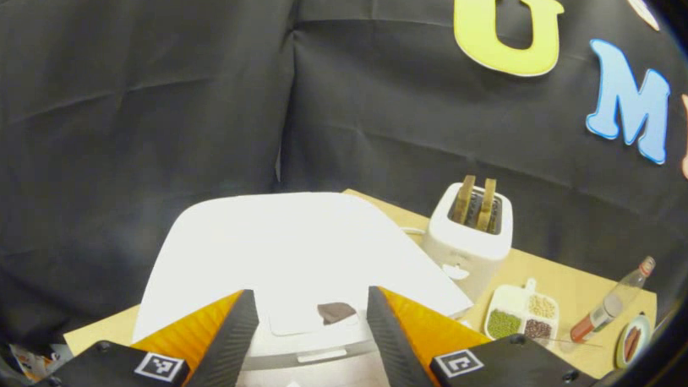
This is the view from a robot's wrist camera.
<question>Guess how far the white toaster near <469, 235> is from the lens. (in mm) Reply in plain English.</question>
<answer>Its depth is about 376 millimeters.</answer>
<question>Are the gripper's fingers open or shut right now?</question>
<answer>They are open.</answer>
<question>What distance is the point at <373, 170> from the camera at in mm? Reply in plain English.</question>
<answer>It's 859 millimeters away.</answer>
<question>Along the viewing direction, how far away is the point at <182, 164> in mm? Reply in plain English.</question>
<answer>It's about 695 millimeters away.</answer>
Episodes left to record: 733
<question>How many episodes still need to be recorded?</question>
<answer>733 episodes</answer>
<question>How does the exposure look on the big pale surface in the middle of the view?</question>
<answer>It is overexposed, so the surface looks almost pure white with little detail.</answer>
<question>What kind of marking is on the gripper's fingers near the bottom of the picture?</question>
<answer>Each finger has a black-and-white square marker that looks like a small coded tag.</answer>
